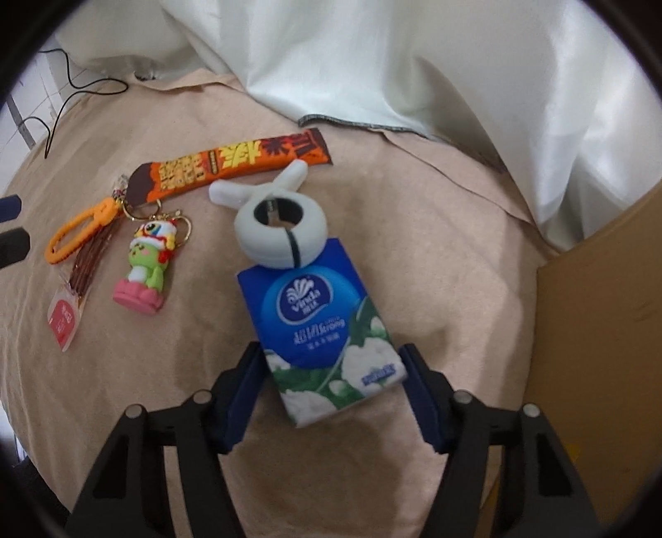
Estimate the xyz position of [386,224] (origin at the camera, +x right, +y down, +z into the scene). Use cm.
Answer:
(3.4, -3.5, 15.3)

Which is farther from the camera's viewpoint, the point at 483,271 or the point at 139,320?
the point at 483,271

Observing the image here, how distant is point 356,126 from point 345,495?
26.1 cm

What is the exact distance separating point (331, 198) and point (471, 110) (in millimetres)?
125

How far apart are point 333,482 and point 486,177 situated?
0.24 meters

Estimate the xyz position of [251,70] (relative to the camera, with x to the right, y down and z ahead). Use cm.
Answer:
(-7.8, -20.7, 17.5)

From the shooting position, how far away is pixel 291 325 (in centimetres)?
9.8

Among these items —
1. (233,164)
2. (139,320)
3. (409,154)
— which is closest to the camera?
(139,320)

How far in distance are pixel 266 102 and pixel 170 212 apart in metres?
0.14

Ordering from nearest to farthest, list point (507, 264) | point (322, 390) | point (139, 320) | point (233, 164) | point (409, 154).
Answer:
point (322, 390), point (139, 320), point (233, 164), point (507, 264), point (409, 154)

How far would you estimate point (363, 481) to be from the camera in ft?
0.32

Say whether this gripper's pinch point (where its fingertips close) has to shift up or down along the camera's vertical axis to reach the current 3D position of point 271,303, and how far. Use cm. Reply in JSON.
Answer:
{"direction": "up", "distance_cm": 2.7}

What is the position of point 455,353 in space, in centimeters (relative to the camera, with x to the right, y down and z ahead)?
(7.1, 4.1, 12.9)

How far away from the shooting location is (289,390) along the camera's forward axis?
9.0 cm

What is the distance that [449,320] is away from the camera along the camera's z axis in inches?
5.32

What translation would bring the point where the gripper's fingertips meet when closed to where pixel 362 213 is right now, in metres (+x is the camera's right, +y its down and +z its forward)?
(0.018, -0.079, 0.025)

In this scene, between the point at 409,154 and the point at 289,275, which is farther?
the point at 409,154

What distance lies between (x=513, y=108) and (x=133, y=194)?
248mm

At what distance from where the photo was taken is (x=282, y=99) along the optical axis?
0.19 metres

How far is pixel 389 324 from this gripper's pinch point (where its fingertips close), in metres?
0.03

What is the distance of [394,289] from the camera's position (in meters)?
0.14

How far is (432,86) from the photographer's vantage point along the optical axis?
0.15 meters

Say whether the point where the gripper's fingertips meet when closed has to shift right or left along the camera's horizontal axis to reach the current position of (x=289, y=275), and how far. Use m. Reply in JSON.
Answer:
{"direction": "left", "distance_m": 0.019}

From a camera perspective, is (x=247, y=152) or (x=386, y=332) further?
(x=247, y=152)

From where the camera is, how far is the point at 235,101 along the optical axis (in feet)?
0.61

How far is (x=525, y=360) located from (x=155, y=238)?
0.24 metres

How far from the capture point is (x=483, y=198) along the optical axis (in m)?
0.18
